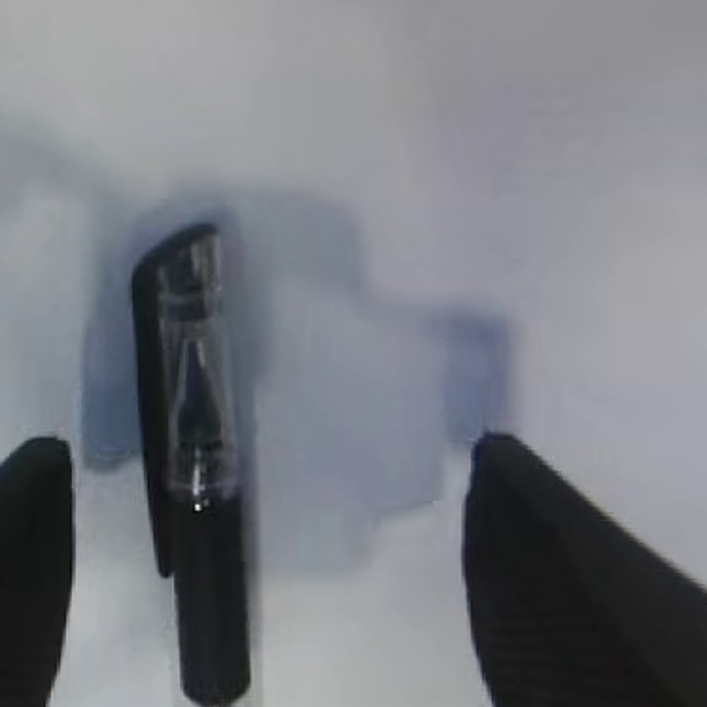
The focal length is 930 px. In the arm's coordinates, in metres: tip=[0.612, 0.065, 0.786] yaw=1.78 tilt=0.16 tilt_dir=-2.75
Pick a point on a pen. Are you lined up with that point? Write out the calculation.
Pen: pixel (186, 407)
Spot straight below the gripper: (270, 466)
Offset right in the picture ≈ -0.011 m
Offset up in the picture ≈ 0.011 m
Picture right, in the arm's axes = (cos(yaw), sin(yaw)) = (cos(1.78), sin(1.78)) = (-0.208, 0.978)
Picture up, in the arm's axes = (-sin(yaw), cos(yaw)) = (-0.978, -0.208)
Move = offset right × picture right + offset up × picture up = -0.011 × (-0.208, 0.978) + 0.011 × (-0.978, -0.208) = (-0.008, -0.013) m
Target = tip + move = (0.612, 0.065) + (-0.008, -0.013) = (0.604, 0.052) m
Distance to move = √((-0.008)² + (-0.013)²) = 0.015 m
Lined up (within 0.02 m)? 0.015 < 0.02, so yes
